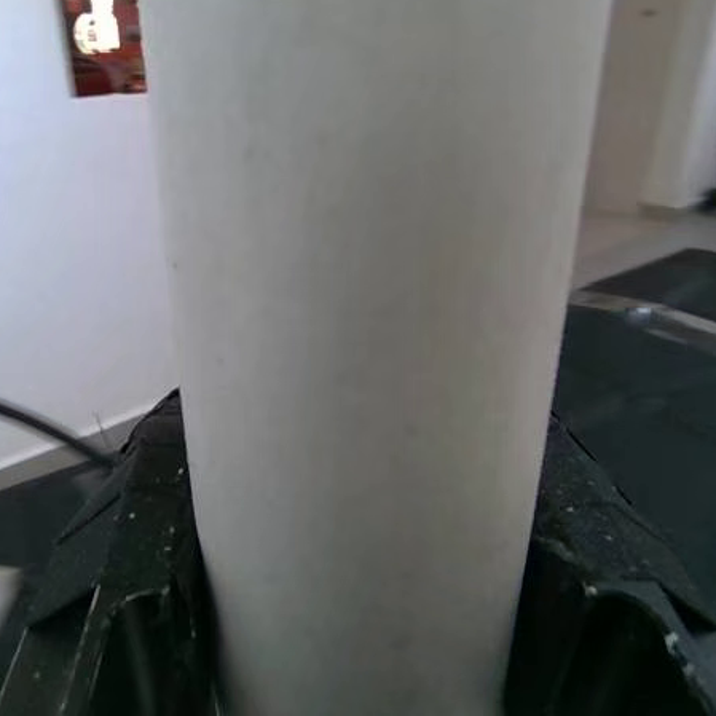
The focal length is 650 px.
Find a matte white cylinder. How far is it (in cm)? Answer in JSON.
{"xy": [372, 117], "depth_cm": 4.6}
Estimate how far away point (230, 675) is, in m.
0.065
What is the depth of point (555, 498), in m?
0.065
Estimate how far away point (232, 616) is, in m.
0.062
